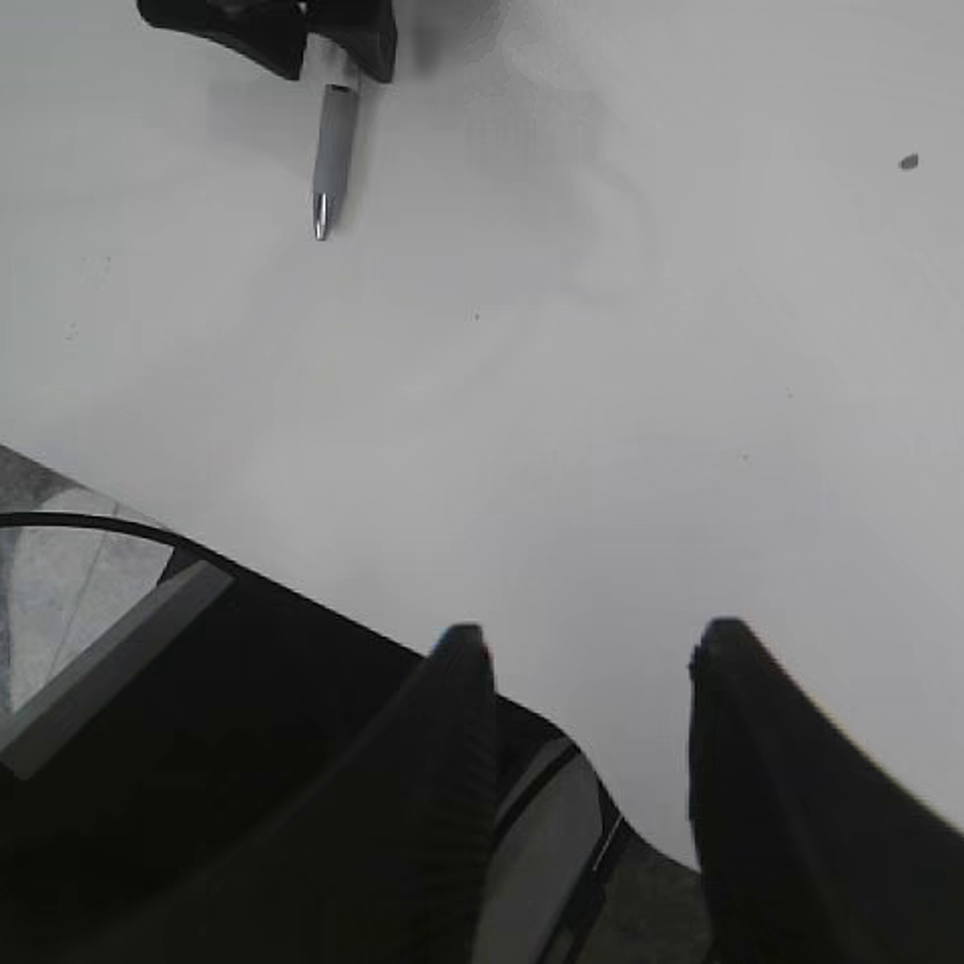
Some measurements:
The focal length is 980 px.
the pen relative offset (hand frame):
8.5 centimeters to the left, 3.6 centimeters up, 28.7 centimeters forward
